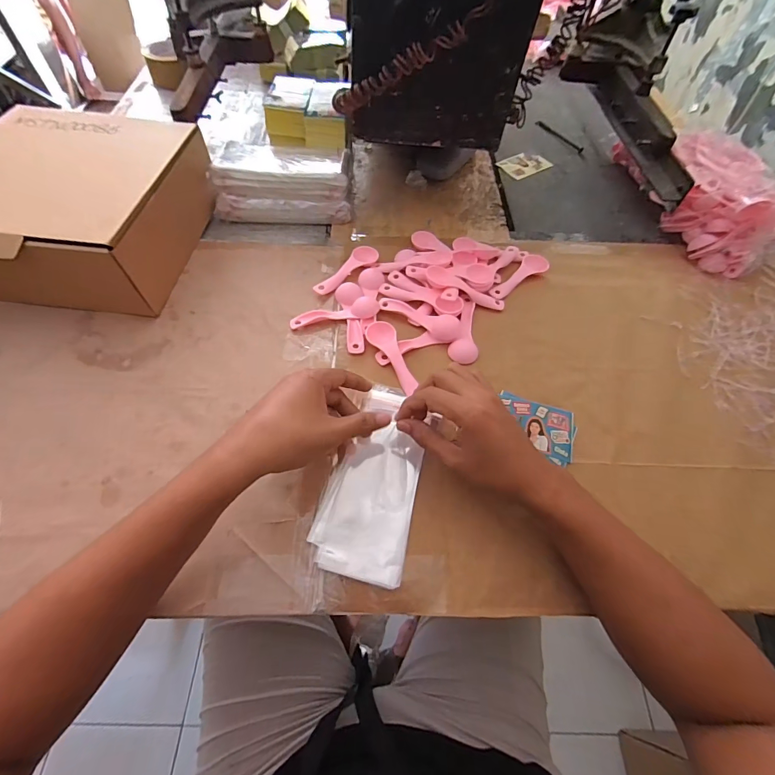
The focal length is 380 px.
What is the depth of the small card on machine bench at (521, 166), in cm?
69.6
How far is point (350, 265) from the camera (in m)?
0.513
